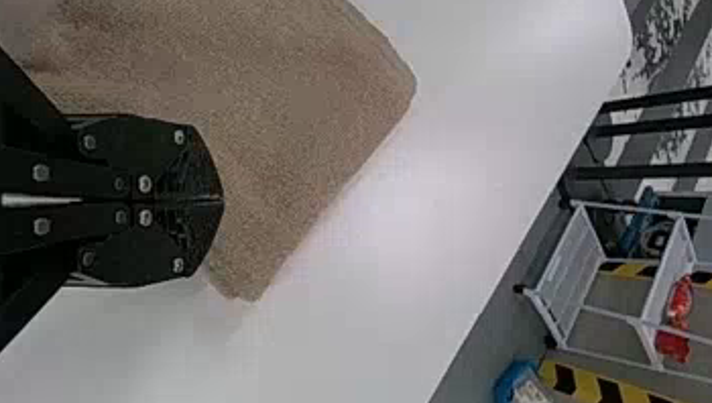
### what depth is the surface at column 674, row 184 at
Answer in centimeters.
265.5cm

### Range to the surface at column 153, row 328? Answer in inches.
9.9in

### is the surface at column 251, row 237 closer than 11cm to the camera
No

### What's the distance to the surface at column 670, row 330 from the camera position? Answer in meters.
1.431m

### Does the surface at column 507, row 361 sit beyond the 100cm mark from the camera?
Yes

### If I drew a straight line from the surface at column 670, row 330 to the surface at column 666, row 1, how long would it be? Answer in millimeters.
2618mm

